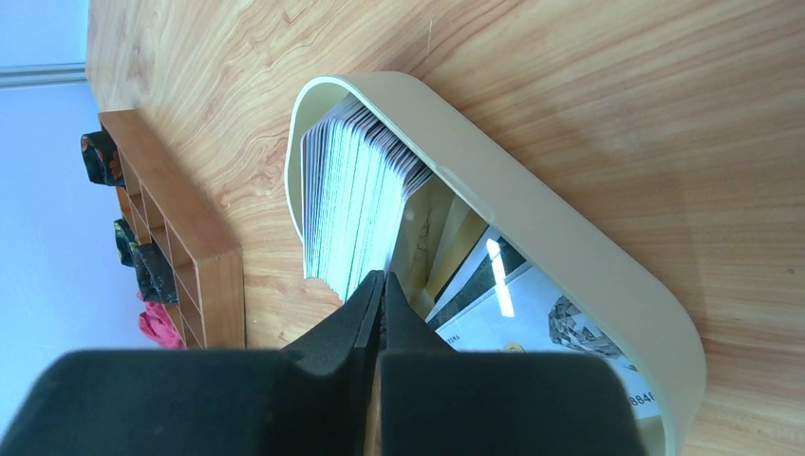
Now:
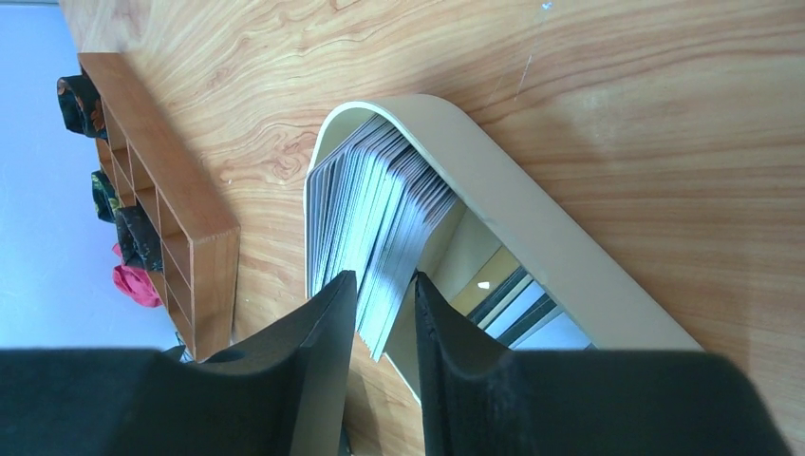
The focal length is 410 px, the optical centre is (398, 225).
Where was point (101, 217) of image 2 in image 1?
[123, 262]
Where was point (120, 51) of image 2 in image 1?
[134, 108]
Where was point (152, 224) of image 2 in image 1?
[165, 257]
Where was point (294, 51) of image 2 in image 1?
[263, 68]
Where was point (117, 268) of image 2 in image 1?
[142, 314]
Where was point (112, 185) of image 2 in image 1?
[132, 230]
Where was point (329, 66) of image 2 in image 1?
[291, 74]
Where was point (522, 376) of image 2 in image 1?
on the gripper
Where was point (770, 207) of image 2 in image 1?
[625, 99]
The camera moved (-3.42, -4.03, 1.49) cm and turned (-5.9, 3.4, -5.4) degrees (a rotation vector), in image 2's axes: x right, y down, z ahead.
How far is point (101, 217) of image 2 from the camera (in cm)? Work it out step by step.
In image 1: (123, 262)
Lens distortion: small
Corrected for the turn = (123, 262) rotated by (5.9, -3.4, 5.4) degrees = (86, 192)
Parallax in y = 192 - 217 = -25 px
Pixels from centre = 192 - 225 = -33 px
Depth = (focal length × move down - pixels from centre × move ahead) / parallax = (410 × (-4.03) - (-33) × 1.49) / (-25) = (-1652.3 - (-49.17)) / (-25) = -1603.13 / (-25) = 64.1 cm
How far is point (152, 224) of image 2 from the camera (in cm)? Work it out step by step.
In image 1: (165, 257)
Lens distortion: small
Corrected for the turn = (165, 257) rotated by (5.9, -3.4, 5.4) degrees = (132, 191)
Parallax in y = 191 - 224 = -33 px
Pixels from centre = 191 - 225 = -34 px
Depth = (focal length × move down - pixels from centre × move ahead) / parallax = (410 × (-4.03) - (-34) × 1.49) / (-33) = (-1652.3 - (-50.66)) / (-33) = -1601.64 / (-33) = 48.5 cm
